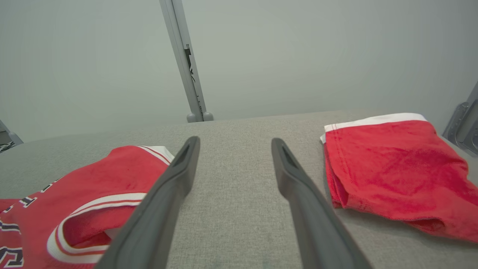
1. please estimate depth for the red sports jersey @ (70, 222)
15.3 cm
